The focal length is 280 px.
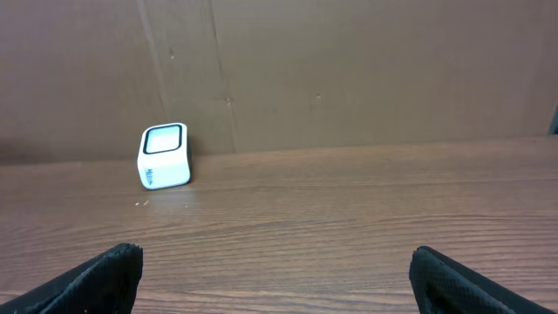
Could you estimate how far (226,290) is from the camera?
31.0 cm

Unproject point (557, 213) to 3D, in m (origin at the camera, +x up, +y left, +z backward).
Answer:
(-0.075, -0.367, -0.367)

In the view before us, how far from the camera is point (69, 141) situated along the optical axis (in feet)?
2.27

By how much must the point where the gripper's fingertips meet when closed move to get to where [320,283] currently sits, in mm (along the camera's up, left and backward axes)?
(-104, -48, -211)

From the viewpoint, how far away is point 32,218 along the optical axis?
48.1cm

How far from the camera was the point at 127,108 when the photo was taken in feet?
2.09

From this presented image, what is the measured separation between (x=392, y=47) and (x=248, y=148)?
1.186 feet

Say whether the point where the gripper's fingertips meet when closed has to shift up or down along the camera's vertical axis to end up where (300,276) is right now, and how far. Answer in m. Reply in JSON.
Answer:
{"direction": "down", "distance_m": 0.101}

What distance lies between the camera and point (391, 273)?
0.31 meters

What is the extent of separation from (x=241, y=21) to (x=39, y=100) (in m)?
0.52

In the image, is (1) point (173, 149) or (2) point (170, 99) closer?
(1) point (173, 149)

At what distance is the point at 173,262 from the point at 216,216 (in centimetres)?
9.6

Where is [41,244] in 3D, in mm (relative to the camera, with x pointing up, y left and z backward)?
(-131, 348, -414)

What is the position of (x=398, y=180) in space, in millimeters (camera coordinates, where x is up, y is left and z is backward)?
(-42, -207, -476)

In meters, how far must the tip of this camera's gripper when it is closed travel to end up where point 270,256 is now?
0.27

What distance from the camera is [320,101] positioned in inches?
23.16

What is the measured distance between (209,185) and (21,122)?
1.770ft

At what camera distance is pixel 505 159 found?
0.51 m

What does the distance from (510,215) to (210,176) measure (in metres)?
0.48

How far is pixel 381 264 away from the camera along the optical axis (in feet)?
1.05

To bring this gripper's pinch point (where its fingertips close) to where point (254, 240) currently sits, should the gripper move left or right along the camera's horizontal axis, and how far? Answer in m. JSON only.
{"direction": "left", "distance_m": 0.030}

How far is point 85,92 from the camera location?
631 mm

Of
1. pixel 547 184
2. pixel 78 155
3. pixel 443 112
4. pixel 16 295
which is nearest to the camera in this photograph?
pixel 16 295

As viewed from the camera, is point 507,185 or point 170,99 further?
point 170,99

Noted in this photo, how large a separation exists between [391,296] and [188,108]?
1.710ft

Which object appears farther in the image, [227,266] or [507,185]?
[507,185]

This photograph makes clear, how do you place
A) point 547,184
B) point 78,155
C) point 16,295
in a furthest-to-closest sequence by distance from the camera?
point 78,155
point 547,184
point 16,295
